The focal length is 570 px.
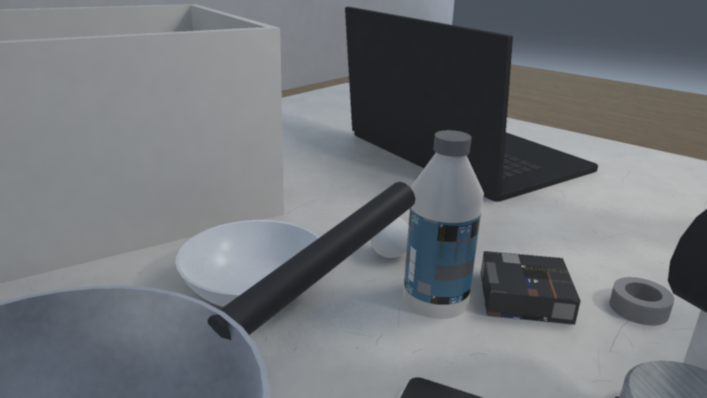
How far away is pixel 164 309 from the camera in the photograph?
0.335 metres

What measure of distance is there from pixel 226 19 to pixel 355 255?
1.085 ft

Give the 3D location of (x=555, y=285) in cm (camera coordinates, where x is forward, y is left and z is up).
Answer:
(51.6, -18.4, -7.8)

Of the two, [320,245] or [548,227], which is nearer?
[320,245]

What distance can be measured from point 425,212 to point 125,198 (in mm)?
310

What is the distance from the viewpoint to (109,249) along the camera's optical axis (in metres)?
0.587

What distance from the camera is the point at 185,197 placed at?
24.15 inches

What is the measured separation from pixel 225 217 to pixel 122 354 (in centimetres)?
30.8

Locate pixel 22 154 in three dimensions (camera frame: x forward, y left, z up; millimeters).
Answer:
(510, 297, 40)

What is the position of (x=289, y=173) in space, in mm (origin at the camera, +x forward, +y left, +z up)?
(819, 92, 37)

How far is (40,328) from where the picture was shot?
0.331 meters

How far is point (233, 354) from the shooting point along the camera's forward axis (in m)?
0.312

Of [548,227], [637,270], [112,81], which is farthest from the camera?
[548,227]

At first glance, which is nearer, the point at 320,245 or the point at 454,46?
the point at 320,245

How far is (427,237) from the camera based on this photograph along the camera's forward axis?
48.1cm

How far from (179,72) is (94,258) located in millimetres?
209

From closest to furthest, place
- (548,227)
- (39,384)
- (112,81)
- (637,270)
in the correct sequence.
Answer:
(39,384) < (112,81) < (637,270) < (548,227)

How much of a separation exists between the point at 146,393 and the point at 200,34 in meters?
0.348

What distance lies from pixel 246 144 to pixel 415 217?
0.780 ft

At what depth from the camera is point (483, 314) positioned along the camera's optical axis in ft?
1.696

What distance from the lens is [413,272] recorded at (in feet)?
1.659

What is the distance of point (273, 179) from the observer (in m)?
0.668
